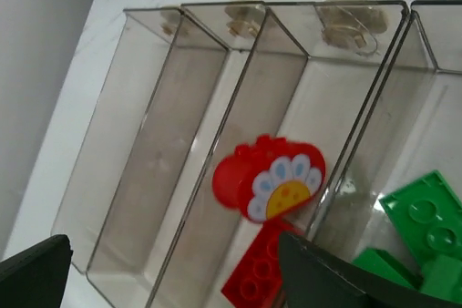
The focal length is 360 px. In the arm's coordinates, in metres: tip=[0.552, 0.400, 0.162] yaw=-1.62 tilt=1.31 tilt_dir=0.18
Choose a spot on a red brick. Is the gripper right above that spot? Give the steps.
Red brick: at (258, 279)
Going straight down, the gripper lands at: (299, 271)
Offset right in the picture ~ -0.019 m
Offset up in the picture ~ -0.005 m
Picture right, in the arm's axes = (cos(yaw), sin(yaw)) = (cos(-1.62), sin(-1.62)) = (-0.049, -0.999)
Picture up, in the arm's axes = (-sin(yaw), cos(yaw)) = (0.999, -0.049)
Move = offset right * picture right + offset up * picture up = -0.019 * (-0.049, -0.999) + (-0.005) * (0.999, -0.049) = (-0.004, 0.019) m
Goal = tip + move = (0.552, 0.400) + (-0.004, 0.019) = (0.548, 0.419) m
Distance to move = sqrt((-0.004)**2 + 0.019**2) = 0.019 m
Lined up (within 0.02 m)? 0.019 < 0.02, so yes
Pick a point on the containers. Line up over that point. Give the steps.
Containers: at (167, 155)
Going straight down, the gripper lands at: (299, 271)
Offset right in the picture ~ -0.094 m
Offset up in the picture ~ 0.105 m
Picture right, in the arm's axes = (cos(yaw), sin(yaw)) = (cos(-1.62), sin(-1.62)) = (-0.049, -0.999)
Picture up, in the arm's axes = (-sin(yaw), cos(yaw)) = (0.999, -0.049)
Move = offset right * picture right + offset up * picture up = -0.094 * (-0.049, -0.999) + 0.105 * (0.999, -0.049) = (0.110, 0.089) m
Goal = tip + move = (0.552, 0.400) + (0.110, 0.089) = (0.662, 0.489) m
Distance to move = sqrt(0.110**2 + 0.089**2) = 0.141 m
Lined up to begin with (within 0.02 m)? 0.141 >= 0.02, so no
